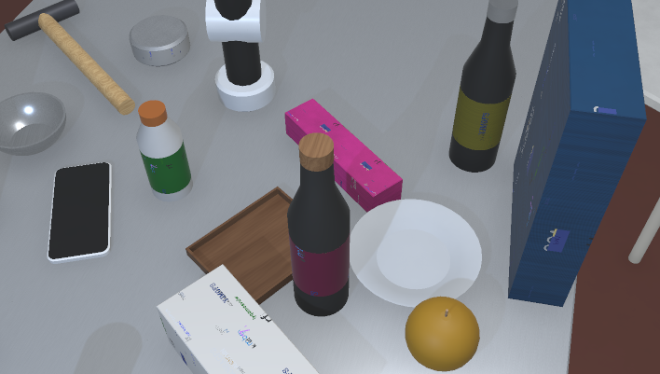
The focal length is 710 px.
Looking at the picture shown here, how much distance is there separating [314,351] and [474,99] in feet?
1.092

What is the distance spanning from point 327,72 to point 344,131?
0.168 meters

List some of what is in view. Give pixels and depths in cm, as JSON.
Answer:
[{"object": "tray", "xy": [251, 246], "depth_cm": 81.9}, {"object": "bottle", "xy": [319, 231], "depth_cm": 65.3}, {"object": "box", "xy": [574, 135], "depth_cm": 58.3}, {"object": "plate", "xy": [414, 252], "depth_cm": 81.0}]

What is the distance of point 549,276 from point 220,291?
0.334 metres

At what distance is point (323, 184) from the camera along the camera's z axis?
623 millimetres

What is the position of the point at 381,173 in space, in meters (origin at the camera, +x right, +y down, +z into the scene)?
(0.061, -0.015, 0.843)

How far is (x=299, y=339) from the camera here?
742 mm

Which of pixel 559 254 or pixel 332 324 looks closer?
pixel 559 254

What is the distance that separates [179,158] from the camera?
2.714 feet

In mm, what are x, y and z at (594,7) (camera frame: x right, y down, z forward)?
(241, -163, 653)

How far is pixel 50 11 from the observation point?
109.0 cm

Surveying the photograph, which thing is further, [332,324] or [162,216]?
[162,216]

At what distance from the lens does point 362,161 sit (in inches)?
33.70

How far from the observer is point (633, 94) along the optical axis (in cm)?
57.5

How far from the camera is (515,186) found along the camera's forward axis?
2.806 ft

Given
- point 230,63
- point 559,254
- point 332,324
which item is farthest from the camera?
point 230,63

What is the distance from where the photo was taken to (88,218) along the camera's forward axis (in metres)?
0.842

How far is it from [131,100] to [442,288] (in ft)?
1.606
